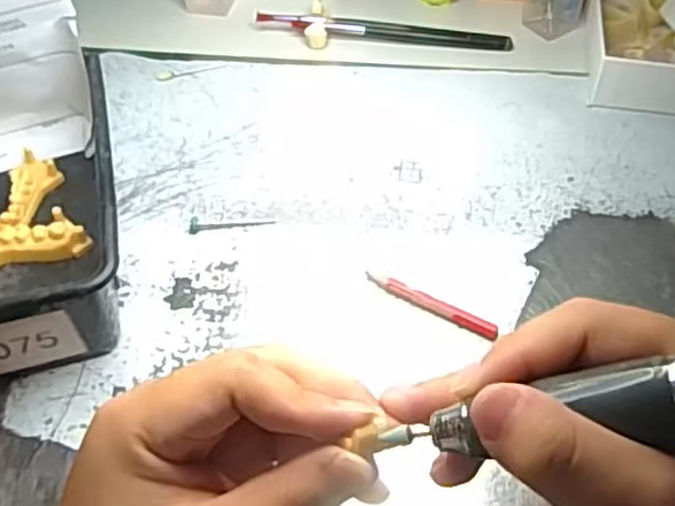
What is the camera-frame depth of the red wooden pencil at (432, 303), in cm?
39.1
